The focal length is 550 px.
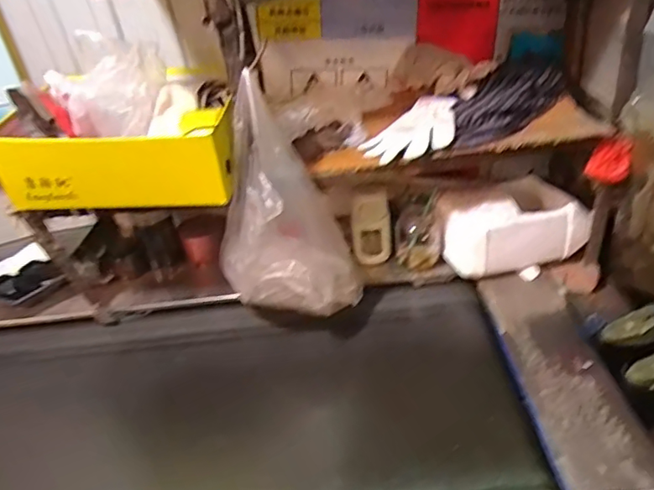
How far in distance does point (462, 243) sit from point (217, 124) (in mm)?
488

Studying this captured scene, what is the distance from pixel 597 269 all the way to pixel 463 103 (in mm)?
424

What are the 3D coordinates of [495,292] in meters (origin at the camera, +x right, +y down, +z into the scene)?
(0.315, 0.088, 1.005)

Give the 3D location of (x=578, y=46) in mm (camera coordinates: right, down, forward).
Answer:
(461, -364, 976)

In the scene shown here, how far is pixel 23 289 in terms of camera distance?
108.6cm

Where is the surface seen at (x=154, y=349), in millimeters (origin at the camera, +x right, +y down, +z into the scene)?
(-312, 190, 1018)

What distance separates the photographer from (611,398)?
29.90 inches

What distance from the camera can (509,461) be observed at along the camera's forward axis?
70.1 centimetres

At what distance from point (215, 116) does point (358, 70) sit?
401 mm

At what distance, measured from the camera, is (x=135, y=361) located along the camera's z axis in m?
1.007

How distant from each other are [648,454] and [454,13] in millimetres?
803

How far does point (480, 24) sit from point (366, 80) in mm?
245

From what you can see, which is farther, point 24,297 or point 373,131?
point 24,297

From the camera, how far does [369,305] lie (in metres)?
1.022

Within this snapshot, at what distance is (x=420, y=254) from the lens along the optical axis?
106.0 cm

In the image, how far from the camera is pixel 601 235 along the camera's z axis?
1.002 m

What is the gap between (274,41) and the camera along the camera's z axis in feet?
3.440

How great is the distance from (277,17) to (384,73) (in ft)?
0.736

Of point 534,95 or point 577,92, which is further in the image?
point 577,92

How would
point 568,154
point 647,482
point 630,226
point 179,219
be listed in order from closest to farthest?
point 647,482 → point 630,226 → point 568,154 → point 179,219

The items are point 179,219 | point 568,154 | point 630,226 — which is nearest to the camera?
point 630,226

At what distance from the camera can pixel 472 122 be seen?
2.900 ft
